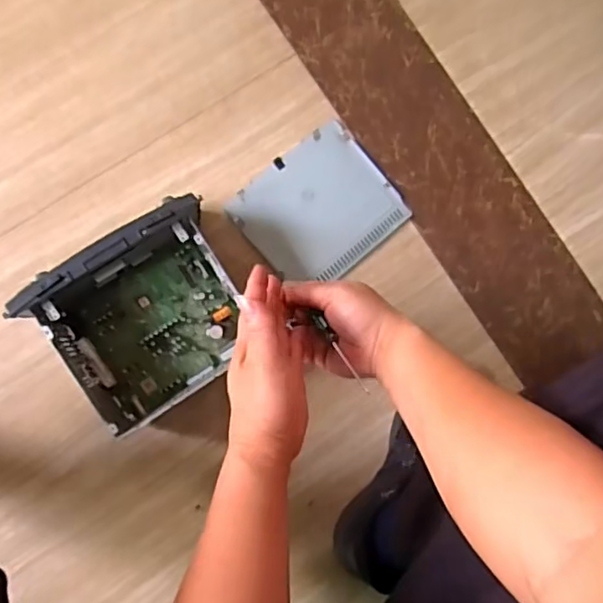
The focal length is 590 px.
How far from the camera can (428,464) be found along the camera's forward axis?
1.371ft

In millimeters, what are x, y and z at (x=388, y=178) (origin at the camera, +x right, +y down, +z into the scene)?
(108, -153, 732)

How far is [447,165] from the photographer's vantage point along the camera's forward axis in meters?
0.747

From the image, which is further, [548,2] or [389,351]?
[548,2]

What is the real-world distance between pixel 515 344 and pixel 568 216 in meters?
0.180

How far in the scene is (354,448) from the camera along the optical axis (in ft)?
2.330

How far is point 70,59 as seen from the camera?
704 mm

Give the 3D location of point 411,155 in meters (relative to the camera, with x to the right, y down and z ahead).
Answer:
(0.139, -0.184, 0.743)

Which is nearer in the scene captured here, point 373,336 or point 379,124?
point 373,336

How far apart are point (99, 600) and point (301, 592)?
0.227m

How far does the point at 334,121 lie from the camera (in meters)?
0.730

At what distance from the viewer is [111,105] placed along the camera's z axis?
2.314 feet

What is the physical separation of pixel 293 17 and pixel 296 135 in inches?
6.06

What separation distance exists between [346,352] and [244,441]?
151mm

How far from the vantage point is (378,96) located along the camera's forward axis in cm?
74.4

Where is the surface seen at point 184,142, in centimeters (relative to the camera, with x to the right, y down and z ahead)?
(-14.1, -19.2, 71.2)

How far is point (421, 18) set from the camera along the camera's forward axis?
0.767m

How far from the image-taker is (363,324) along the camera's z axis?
1.652 ft

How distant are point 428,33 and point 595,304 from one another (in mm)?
408

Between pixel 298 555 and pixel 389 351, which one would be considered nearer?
pixel 389 351

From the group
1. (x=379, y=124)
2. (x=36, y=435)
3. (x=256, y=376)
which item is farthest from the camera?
(x=379, y=124)

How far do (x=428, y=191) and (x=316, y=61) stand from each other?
214 mm

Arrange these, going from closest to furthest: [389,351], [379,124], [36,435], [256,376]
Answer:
[256,376]
[389,351]
[36,435]
[379,124]
